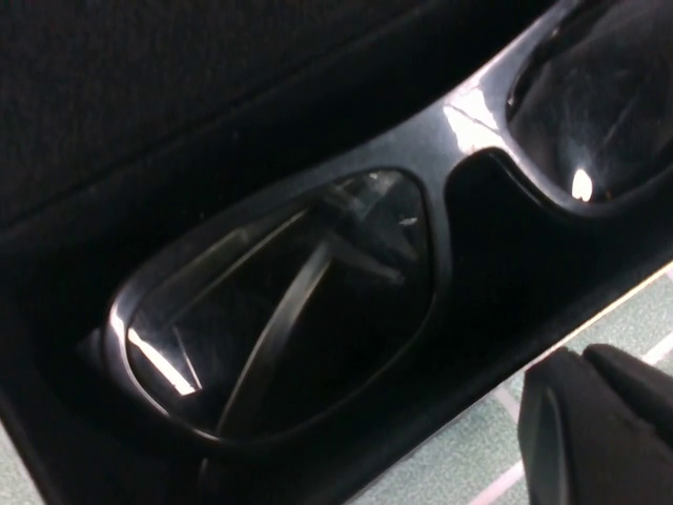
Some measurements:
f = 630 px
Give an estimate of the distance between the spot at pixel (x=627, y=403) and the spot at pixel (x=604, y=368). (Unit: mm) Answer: About 11 mm.
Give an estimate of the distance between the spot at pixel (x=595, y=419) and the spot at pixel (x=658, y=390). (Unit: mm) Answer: About 14 mm.
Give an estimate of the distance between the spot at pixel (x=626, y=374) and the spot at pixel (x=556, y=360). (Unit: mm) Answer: About 11 mm.
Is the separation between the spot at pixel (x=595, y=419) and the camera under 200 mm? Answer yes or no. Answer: Yes.
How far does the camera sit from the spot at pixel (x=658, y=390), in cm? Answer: About 9.3 cm.
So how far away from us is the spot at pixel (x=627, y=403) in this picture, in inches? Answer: About 3.6 in.
